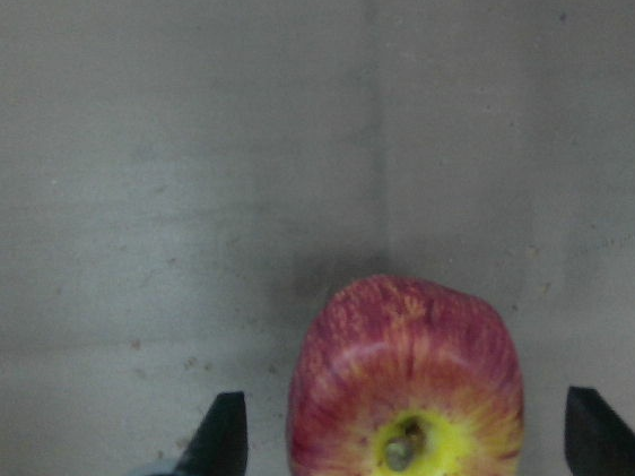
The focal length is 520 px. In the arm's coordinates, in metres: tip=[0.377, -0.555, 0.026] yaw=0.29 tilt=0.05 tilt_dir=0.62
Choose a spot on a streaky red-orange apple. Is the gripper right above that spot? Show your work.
Streaky red-orange apple: at (408, 395)
Going straight down, the gripper lands at: (402, 404)
Offset right in the image ≈ -0.003 m
Offset up in the image ≈ 0.022 m
Image right, in the arm's axes = (cos(yaw), sin(yaw)) = (cos(0.29), sin(0.29)) = (0.958, 0.286)
Image up, in the arm's axes = (-sin(yaw), cos(yaw)) = (-0.286, 0.958)
Move = offset right · image right + offset up · image up = -0.003 · (0.958, 0.286) + 0.022 · (-0.286, 0.958) = (-0.009, 0.020) m
Target = tip + move = (0.377, -0.555) + (-0.009, 0.020) = (0.368, -0.535) m
Length of the move = √((-0.009)² + 0.020²) = 0.022 m
Lined up (within 0.02 m)? 0.022 ≥ 0.02, so no
